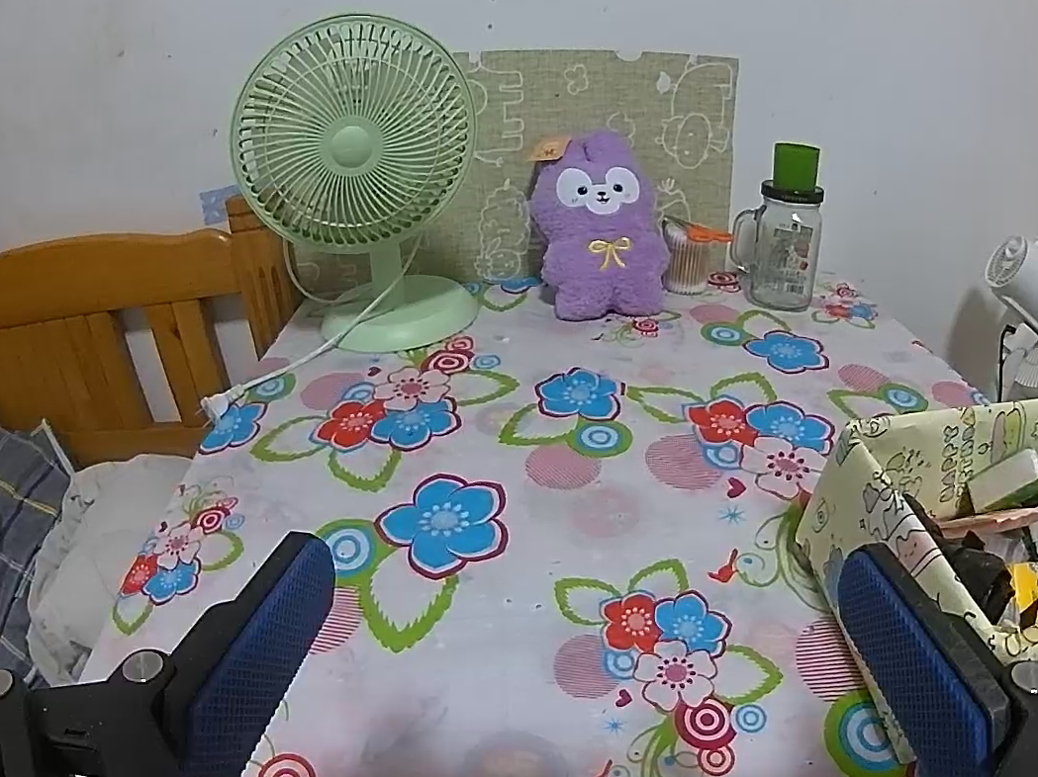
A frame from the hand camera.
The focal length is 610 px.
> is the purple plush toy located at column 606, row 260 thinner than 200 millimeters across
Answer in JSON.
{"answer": true}
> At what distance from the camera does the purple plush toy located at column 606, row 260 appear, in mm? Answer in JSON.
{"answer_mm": 627}
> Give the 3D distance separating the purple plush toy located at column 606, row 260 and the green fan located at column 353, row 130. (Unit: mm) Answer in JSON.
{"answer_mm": 291}
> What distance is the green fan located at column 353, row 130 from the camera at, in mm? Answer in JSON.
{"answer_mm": 441}
